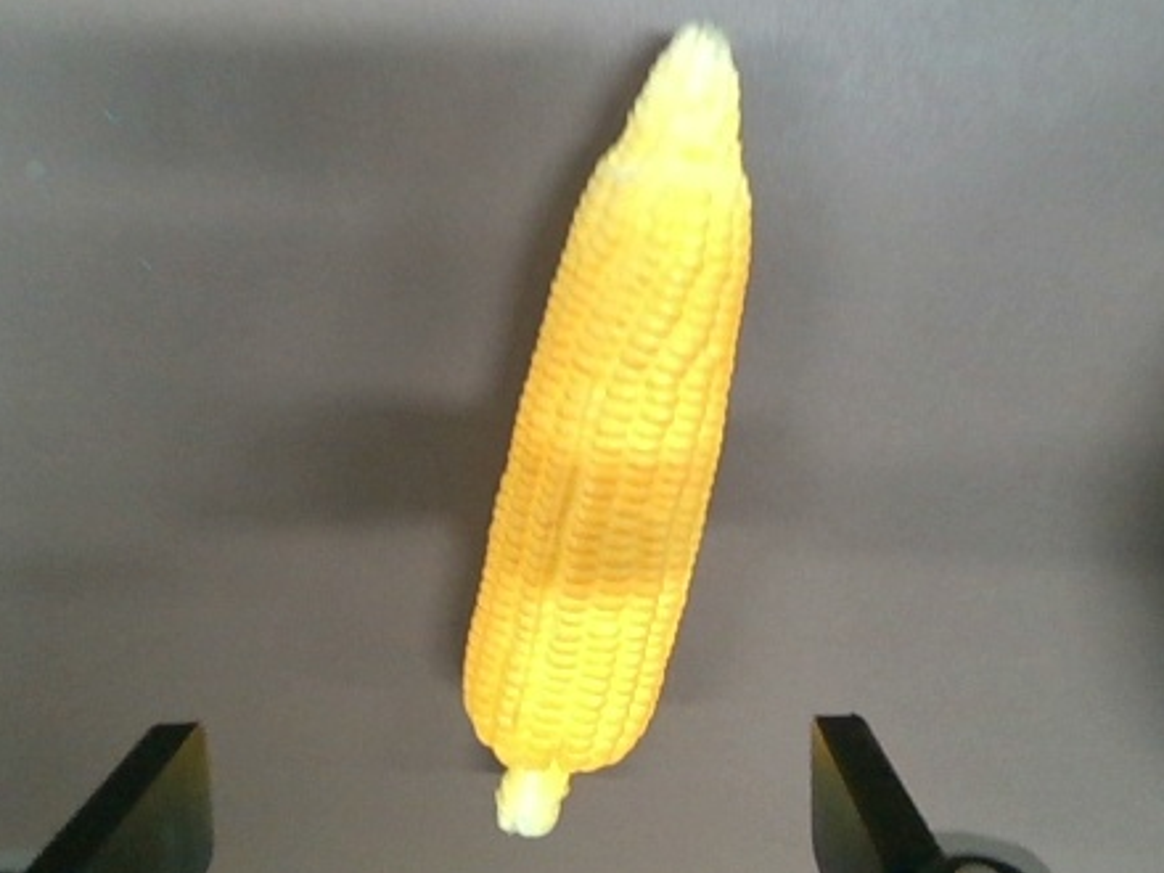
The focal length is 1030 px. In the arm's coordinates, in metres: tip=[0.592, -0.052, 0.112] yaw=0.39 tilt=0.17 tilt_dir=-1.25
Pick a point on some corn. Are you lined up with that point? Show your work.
Corn: at (607, 488)
Going straight down, the gripper lands at: (532, 546)
Offset right in the image ≈ 0.017 m
Offset up in the image ≈ 0.015 m
Image right, in the arm's axes = (cos(yaw), sin(yaw)) = (cos(0.39), sin(0.39)) = (0.925, 0.380)
Image up, in the arm's axes = (-sin(yaw), cos(yaw)) = (-0.380, 0.925)
Move = offset right × image right + offset up × image up = 0.017 × (0.925, 0.380) + 0.015 × (-0.380, 0.925) = (0.010, 0.020) m
Target = tip + move = (0.592, -0.052) + (0.010, 0.020) = (0.602, -0.032) m
Length of the move = √(0.010² + 0.020²) = 0.022 m
Lined up (within 0.02 m)? 0.022 ≥ 0.02, so no
